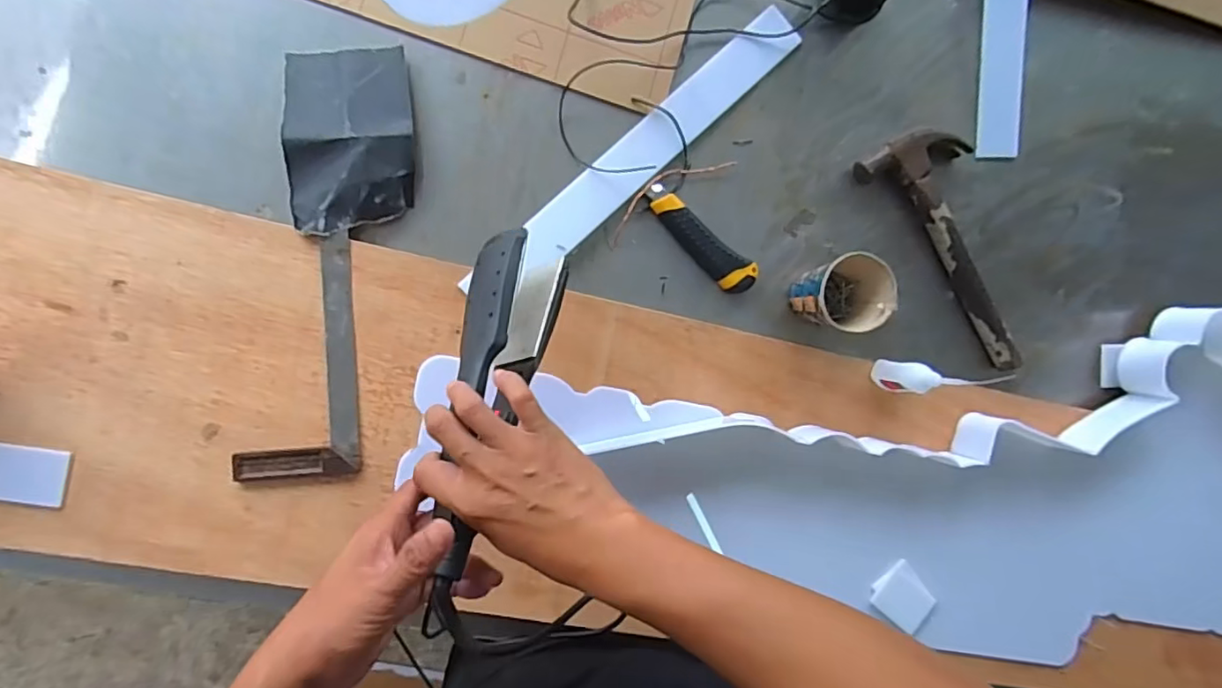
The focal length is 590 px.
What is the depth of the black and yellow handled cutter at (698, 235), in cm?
62.9
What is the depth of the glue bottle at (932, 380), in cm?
59.0
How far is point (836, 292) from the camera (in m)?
0.580
